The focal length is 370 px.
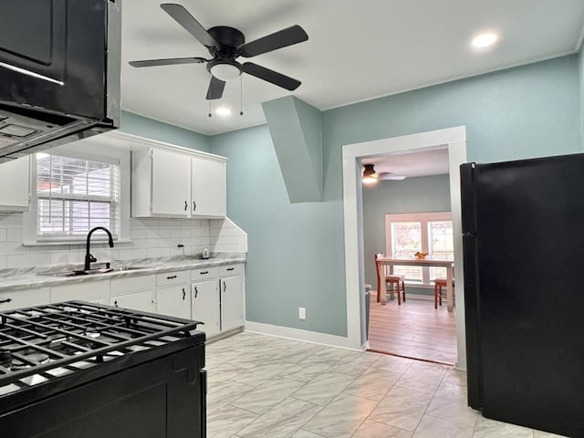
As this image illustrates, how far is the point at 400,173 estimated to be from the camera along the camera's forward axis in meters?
7.07

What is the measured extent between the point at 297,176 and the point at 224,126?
1.32 metres

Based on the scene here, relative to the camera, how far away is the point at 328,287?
3996mm

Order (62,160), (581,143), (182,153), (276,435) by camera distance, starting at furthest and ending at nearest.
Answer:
(182,153)
(62,160)
(581,143)
(276,435)

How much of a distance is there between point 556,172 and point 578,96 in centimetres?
107

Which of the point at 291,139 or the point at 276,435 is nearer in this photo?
the point at 276,435

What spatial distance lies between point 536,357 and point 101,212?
3935 mm

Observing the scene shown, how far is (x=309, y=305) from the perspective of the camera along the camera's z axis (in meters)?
4.11

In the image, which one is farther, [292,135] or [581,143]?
[292,135]

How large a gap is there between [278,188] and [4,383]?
3786 millimetres

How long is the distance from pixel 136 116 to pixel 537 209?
12.8 ft

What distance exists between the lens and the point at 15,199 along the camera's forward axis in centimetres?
288

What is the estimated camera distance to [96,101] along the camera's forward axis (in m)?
0.73

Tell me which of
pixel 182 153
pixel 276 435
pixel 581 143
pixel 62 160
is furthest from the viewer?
pixel 182 153

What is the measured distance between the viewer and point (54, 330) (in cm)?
111

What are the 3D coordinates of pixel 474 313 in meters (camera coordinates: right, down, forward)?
(1.24, 0.64, 2.48)

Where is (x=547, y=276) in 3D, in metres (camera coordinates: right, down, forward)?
(1.57, 0.36, 2.25)

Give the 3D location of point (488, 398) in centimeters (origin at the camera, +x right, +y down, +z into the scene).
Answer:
(130, 119, 242)

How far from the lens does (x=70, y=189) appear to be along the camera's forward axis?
355 centimetres

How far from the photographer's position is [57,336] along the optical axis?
1.07 metres

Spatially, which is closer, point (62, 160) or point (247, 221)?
point (62, 160)

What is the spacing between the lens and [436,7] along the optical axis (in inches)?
89.4

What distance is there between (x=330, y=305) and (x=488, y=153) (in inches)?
84.0
